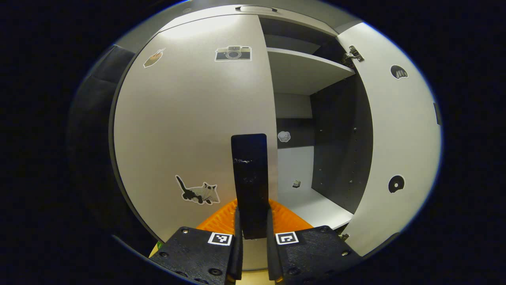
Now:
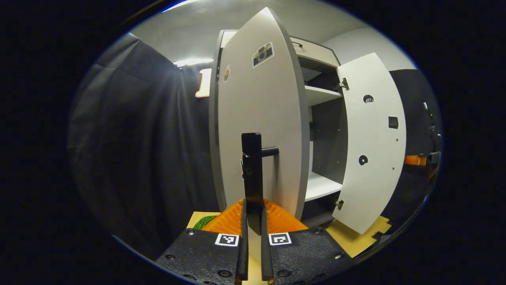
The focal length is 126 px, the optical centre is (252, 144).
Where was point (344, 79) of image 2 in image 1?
[351, 47]
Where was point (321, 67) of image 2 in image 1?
[315, 36]
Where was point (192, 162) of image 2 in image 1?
hidden
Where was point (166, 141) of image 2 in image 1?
hidden
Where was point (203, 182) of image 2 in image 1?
hidden
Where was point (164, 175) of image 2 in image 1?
hidden
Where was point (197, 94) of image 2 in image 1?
hidden
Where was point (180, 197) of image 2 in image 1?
hidden
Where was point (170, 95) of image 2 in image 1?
hidden
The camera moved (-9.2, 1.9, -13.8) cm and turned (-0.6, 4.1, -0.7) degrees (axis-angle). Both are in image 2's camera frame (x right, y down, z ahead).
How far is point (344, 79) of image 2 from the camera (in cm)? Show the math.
In image 1: (351, 47)
Lens distortion: too large to triangulate
Estimated depth: about 24.8 cm
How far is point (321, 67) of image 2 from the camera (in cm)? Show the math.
In image 1: (315, 36)
Lens distortion: too large to triangulate
Estimated depth: about 28.0 cm
